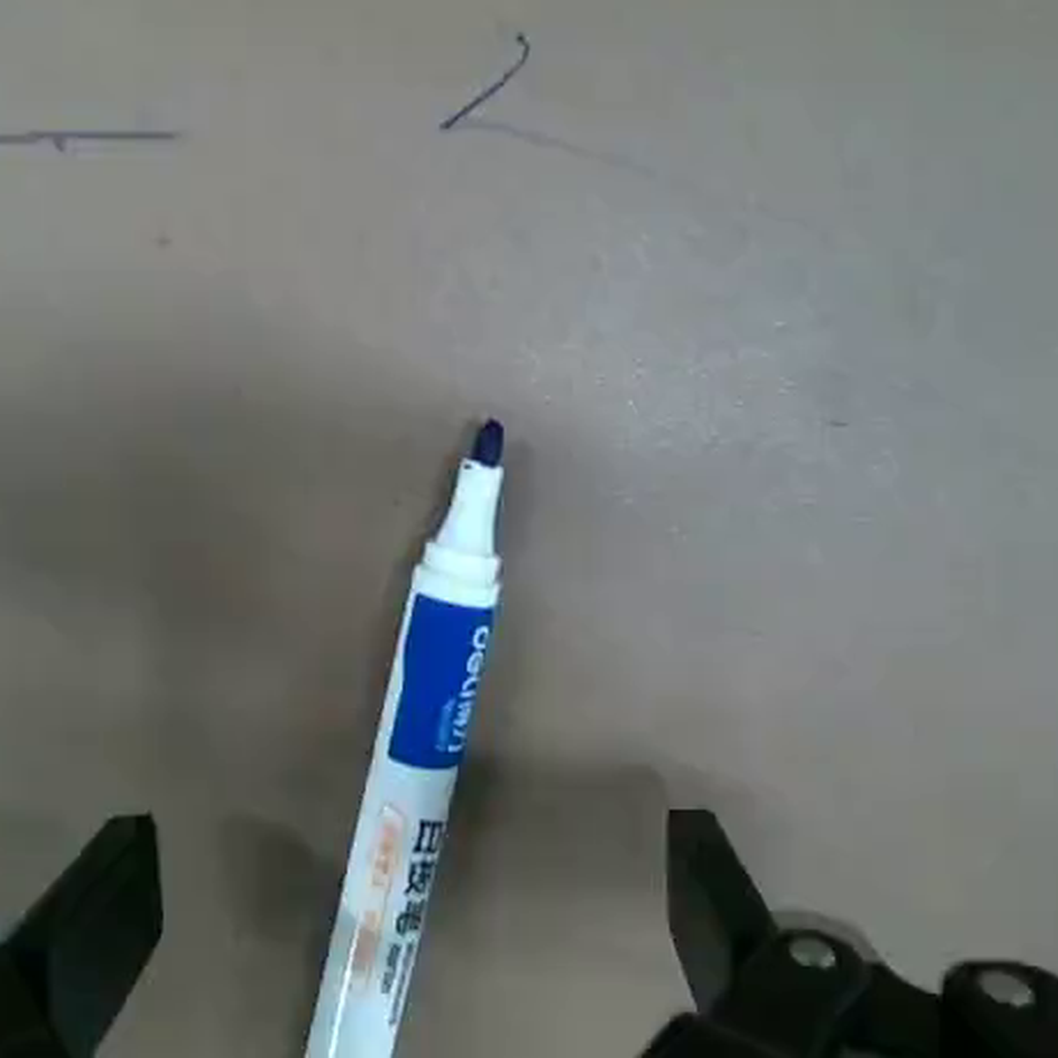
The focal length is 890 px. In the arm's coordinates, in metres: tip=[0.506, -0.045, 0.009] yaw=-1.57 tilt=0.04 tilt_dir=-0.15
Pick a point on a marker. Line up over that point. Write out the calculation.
Marker: at (417, 716)
Where the gripper would land: (421, 821)
Error right in the image: about 0.000 m
Error up in the image: about 0.021 m
Image right, in the arm's axes = (cos(yaw), sin(yaw)) = (cos(-1.57), sin(-1.57)) = (0.001, -1.000)
Image up, in the arm's axes = (-sin(yaw), cos(yaw)) = (1.000, 0.001)
Move = error right * image right + error up * image up = 0.000 * (0.001, -1.000) + 0.021 * (1.000, 0.001) = (0.021, 0.000) m
New position = tip + move = (0.506, -0.045) + (0.021, 0.000) = (0.527, -0.045) m
Length of the move = sqrt(0.021^2 + 0.000^2) = 0.021 m
Lined up before moving (within 0.02 m)? 0.021 >= 0.02, so no
